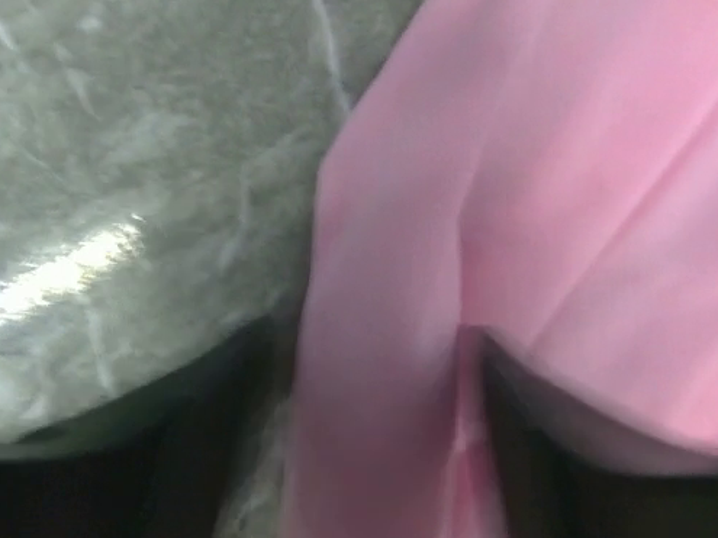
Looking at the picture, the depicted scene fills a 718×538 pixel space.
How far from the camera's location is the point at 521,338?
0.17 m

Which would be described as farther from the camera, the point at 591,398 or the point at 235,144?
the point at 591,398

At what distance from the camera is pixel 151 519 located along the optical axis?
0.08 metres

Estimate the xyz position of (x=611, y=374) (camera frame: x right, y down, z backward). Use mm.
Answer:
(79, 33, -173)

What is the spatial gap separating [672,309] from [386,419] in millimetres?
101

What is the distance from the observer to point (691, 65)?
16.7 centimetres

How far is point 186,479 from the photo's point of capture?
90 mm

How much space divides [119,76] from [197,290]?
0.186ft

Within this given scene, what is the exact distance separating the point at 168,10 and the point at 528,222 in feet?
0.36

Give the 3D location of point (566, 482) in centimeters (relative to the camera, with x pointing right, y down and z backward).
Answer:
(2.4, 2.4, -6.3)

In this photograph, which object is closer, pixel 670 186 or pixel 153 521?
pixel 153 521

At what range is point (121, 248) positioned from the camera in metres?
0.15

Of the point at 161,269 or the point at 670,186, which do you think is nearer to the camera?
the point at 161,269

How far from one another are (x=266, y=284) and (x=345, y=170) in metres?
0.04

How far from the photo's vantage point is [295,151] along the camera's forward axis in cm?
15.3

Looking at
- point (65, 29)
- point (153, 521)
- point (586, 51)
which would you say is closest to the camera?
point (153, 521)

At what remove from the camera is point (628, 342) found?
17.4 cm

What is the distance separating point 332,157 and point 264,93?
0.02 metres

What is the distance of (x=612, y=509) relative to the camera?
5.1 centimetres

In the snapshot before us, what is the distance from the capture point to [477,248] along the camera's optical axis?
16.1 centimetres

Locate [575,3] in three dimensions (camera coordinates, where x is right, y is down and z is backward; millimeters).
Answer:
(61, -75, -157)

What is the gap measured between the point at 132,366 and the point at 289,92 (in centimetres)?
8.3

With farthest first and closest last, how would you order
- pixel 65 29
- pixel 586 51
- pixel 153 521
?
pixel 586 51
pixel 65 29
pixel 153 521
